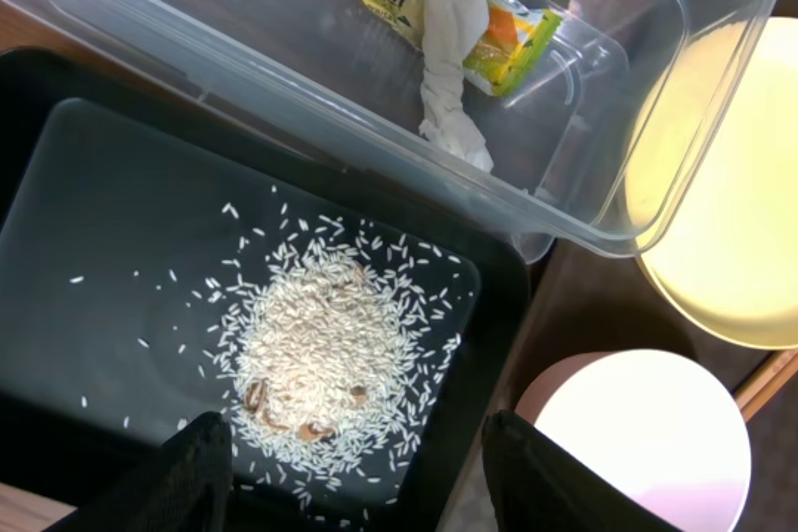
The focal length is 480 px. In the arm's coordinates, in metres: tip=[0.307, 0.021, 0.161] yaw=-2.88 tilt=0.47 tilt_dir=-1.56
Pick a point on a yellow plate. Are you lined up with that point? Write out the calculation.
Yellow plate: pixel (732, 265)
Going straight down, the gripper lands at: (314, 328)
Error right in the picture ≈ 0.249 m
Error up in the picture ≈ 0.037 m
Picture right, in the arm's axes = (cos(yaw), sin(yaw)) = (cos(-2.88), sin(-2.88)) = (-0.966, -0.259)
Picture up, in the arm's axes = (-sin(yaw), cos(yaw)) = (0.259, -0.966)
Move = error right × picture right + error up × picture up = 0.249 × (-0.966, -0.259) + 0.037 × (0.259, -0.966) = (-0.231, -0.100) m
Target = tip + move = (0.307, 0.021) + (-0.231, -0.100) = (0.076, -0.079) m
Length of the move = √((-0.231)² + (-0.100)²) = 0.252 m
Lined up (within 0.02 m)? 0.252 ≥ 0.02, so no
